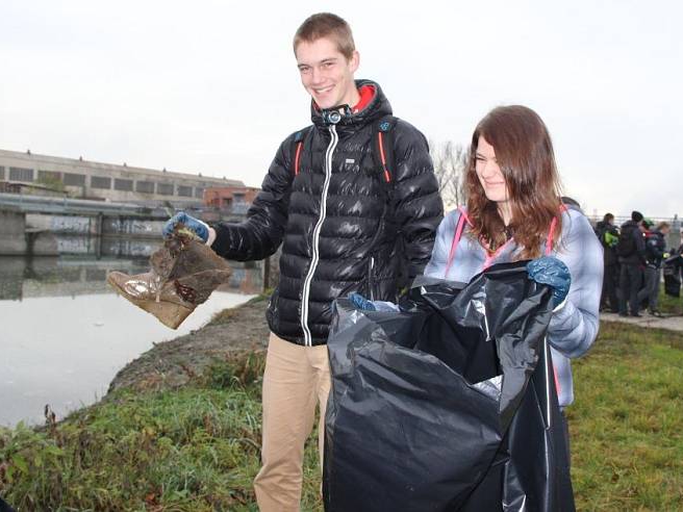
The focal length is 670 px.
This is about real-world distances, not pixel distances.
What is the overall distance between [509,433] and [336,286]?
1.11 metres

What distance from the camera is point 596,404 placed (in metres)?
5.45

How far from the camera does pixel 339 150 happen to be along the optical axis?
8.55 ft

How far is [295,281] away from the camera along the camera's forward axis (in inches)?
104

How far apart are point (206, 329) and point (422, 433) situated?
8.78m

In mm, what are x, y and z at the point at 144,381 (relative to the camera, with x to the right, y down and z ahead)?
(-1836, 1168, 6276)

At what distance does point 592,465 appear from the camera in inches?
163

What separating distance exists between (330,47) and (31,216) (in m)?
51.1

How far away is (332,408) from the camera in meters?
1.71

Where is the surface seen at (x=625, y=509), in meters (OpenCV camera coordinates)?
(1.53, 1.37, 3.56)

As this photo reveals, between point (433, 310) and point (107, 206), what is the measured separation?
3598 cm

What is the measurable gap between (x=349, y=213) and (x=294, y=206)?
0.28 m

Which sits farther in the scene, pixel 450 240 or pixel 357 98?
pixel 357 98

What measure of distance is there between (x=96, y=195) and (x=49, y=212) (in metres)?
48.1

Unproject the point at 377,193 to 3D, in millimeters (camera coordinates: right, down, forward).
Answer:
(139, -243, 2571)

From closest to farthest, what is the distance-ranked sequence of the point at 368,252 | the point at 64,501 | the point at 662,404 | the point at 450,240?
the point at 450,240 < the point at 368,252 < the point at 64,501 < the point at 662,404

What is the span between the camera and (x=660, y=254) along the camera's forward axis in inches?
416

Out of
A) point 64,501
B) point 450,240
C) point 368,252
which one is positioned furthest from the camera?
point 64,501

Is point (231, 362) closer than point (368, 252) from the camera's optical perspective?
No

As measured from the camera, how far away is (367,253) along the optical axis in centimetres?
255

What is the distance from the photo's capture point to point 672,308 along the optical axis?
11.5 meters

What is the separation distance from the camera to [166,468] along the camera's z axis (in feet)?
11.8
